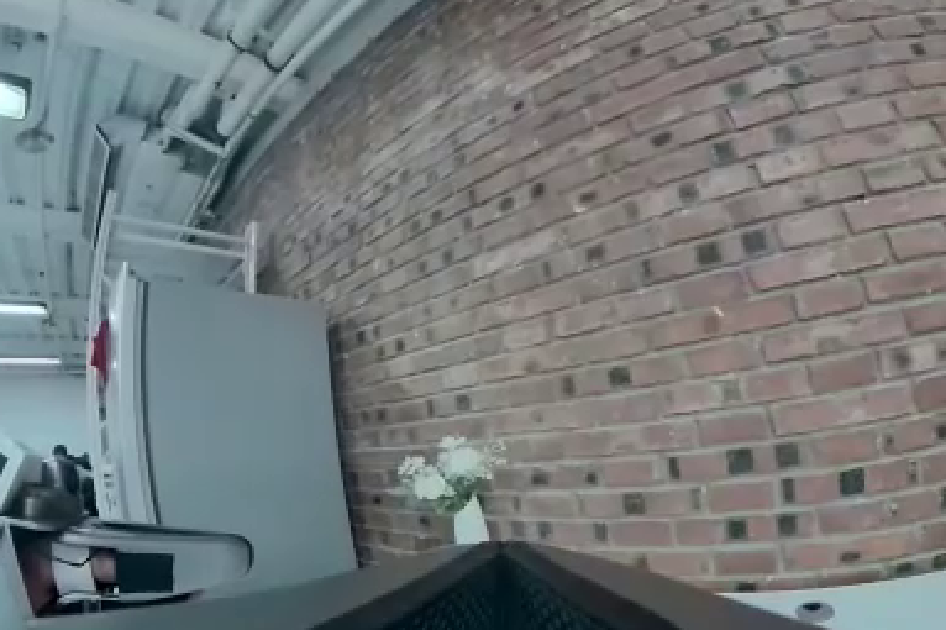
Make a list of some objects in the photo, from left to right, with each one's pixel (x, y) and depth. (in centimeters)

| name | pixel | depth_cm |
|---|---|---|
| white flower bouquet | [460, 470] | 71.1 |
| white vase | [468, 522] | 74.1 |

